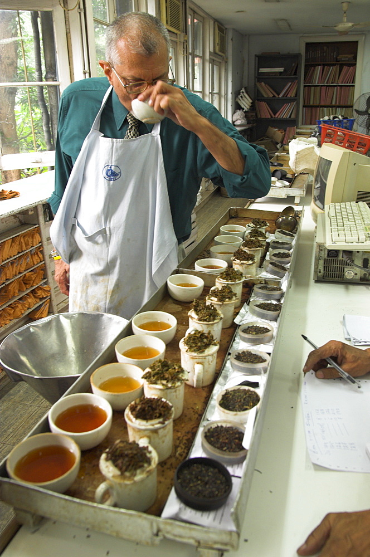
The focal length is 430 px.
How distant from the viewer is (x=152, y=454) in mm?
827

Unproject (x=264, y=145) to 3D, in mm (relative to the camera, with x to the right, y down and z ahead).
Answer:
(1561, -2624, 8469)

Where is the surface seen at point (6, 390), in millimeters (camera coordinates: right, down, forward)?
(-1139, 712, 2746)

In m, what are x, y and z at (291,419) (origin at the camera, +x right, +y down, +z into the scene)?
(0.28, 0.37, 1.12)

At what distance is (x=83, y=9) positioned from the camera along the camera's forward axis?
332 centimetres

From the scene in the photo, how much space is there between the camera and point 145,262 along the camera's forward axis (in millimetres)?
1784

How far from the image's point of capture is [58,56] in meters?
3.38

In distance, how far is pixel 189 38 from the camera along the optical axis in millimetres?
6168

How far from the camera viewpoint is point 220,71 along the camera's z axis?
801cm

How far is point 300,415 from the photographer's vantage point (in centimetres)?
114

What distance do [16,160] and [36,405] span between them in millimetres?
1817

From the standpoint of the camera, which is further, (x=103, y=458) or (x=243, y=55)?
(x=243, y=55)

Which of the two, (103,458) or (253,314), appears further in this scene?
(253,314)

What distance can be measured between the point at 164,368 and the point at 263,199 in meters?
3.14

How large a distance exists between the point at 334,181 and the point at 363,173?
0.15m

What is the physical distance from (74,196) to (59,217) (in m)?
0.11

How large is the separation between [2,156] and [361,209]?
8.28ft

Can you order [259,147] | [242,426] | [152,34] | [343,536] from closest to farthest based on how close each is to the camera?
[343,536] < [242,426] < [152,34] < [259,147]

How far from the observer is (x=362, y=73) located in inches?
342

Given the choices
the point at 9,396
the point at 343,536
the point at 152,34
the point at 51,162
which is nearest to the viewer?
the point at 343,536

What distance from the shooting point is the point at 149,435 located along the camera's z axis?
880 millimetres

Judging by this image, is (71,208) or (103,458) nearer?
(103,458)

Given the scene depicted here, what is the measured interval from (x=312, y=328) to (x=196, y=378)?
615mm
